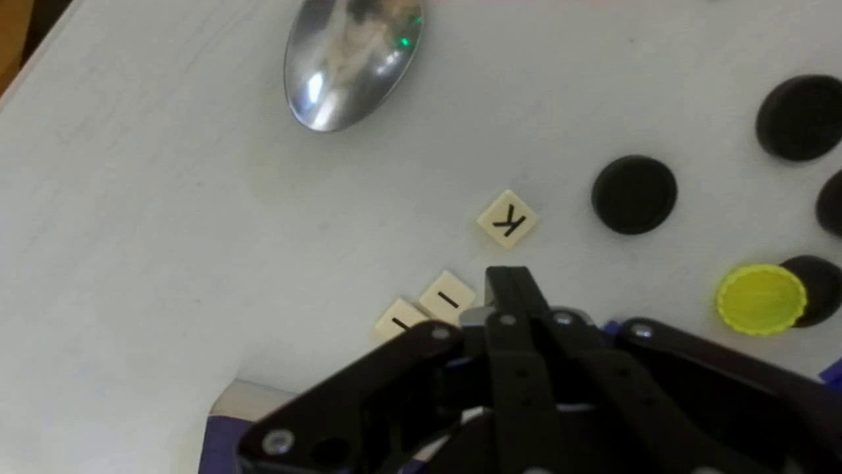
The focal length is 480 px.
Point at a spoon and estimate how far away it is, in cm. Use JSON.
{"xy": [352, 66], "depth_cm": 15.8}
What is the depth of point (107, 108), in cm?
18.5
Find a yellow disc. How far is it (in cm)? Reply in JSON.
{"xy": [761, 300], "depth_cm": 20.3}
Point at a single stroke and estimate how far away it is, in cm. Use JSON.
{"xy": [446, 297], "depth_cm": 20.9}
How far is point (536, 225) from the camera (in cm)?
20.0
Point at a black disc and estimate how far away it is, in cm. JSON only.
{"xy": [635, 195], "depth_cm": 19.0}
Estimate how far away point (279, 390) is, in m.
0.227
